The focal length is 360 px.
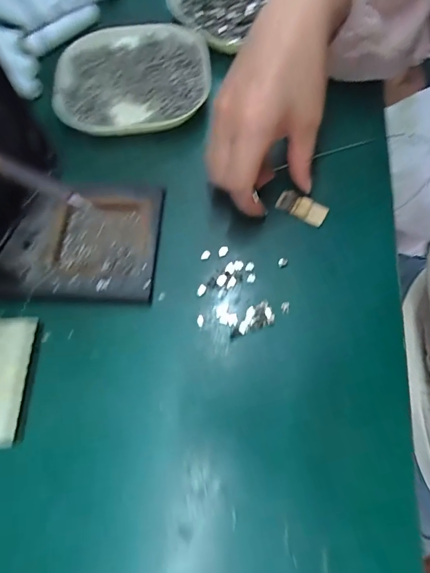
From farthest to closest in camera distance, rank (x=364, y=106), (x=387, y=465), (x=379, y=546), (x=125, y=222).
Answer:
(x=364, y=106), (x=125, y=222), (x=387, y=465), (x=379, y=546)

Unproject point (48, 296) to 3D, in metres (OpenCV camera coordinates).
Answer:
(-0.119, 0.007, 0.256)

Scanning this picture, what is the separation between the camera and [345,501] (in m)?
0.235

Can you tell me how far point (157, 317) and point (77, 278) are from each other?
2.51 inches

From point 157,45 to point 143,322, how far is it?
0.290 m

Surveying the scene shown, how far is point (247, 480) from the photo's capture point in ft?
0.831

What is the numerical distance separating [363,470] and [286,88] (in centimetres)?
25.9

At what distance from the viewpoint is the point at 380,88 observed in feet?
1.121

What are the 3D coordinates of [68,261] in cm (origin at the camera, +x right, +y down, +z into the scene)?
(-11.4, -1.9, 27.9)

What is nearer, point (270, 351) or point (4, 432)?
point (4, 432)

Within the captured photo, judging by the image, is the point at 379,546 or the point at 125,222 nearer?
the point at 379,546

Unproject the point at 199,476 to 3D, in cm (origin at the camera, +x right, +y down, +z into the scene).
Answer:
(-1.1, 13.5, 25.5)

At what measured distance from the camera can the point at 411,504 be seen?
8.74 inches

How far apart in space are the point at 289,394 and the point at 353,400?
45mm

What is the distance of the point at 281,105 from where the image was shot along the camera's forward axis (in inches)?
9.28

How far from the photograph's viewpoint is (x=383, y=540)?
0.216 meters

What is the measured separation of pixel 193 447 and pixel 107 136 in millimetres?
271

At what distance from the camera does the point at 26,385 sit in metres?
0.240

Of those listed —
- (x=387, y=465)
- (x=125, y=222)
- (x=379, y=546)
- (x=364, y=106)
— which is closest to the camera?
(x=379, y=546)

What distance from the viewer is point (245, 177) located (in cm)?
25.1

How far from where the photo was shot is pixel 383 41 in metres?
0.280

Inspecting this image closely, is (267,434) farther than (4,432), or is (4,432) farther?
(267,434)

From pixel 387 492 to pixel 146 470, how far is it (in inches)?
6.37
